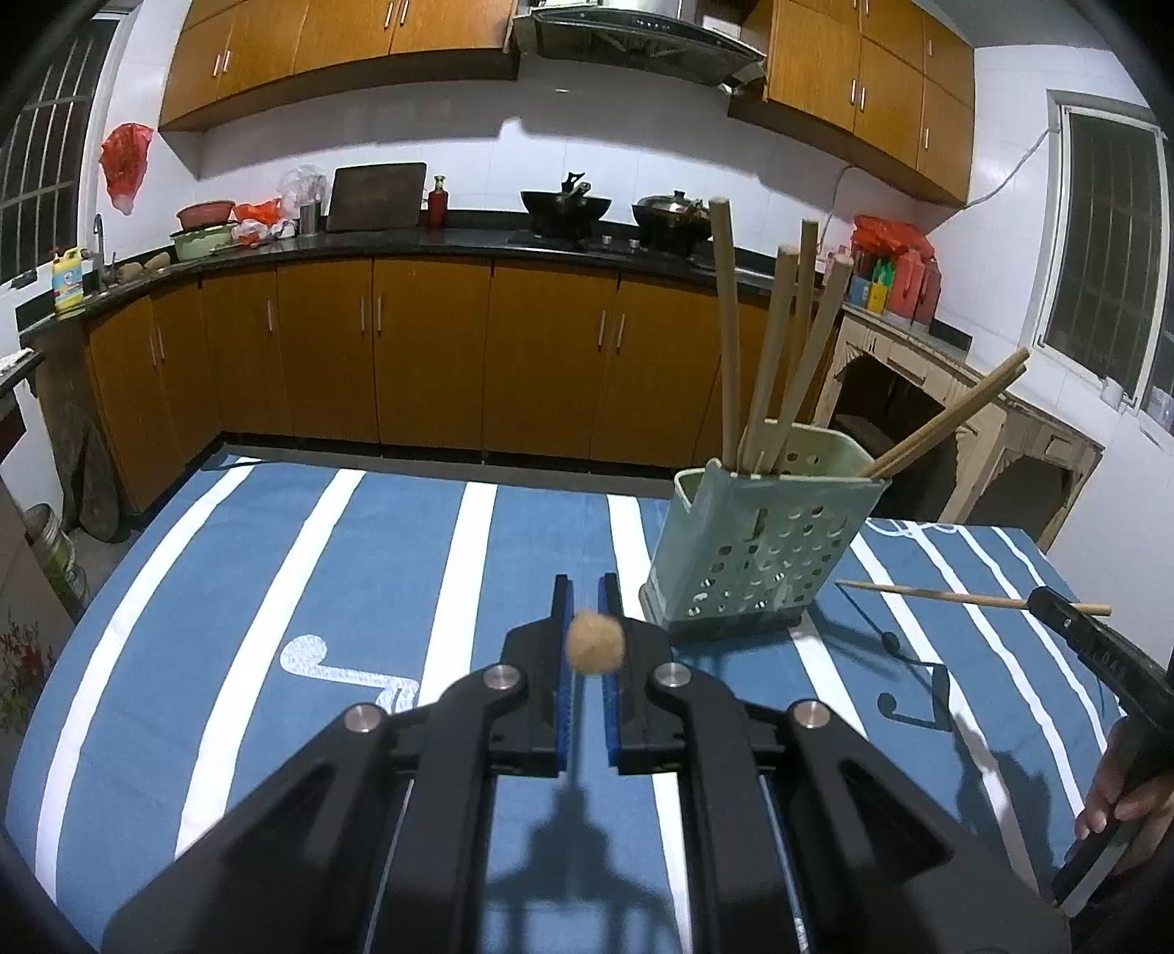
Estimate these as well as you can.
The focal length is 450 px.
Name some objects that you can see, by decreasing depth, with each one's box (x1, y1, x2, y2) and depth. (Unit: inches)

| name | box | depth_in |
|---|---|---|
| red sauce bottle | [426, 175, 448, 229] | 58.0 |
| red plastic bag | [852, 215, 936, 262] | 57.5 |
| black cutting board | [327, 163, 426, 232] | 57.1 |
| red plastic jug | [887, 250, 925, 319] | 56.7 |
| red plastic bag | [234, 198, 282, 226] | 53.0 |
| metal cooking pot | [632, 190, 711, 255] | 52.6 |
| metal cooking pot | [521, 173, 611, 240] | 50.7 |
| green plastic basket | [640, 425, 889, 641] | 9.9 |

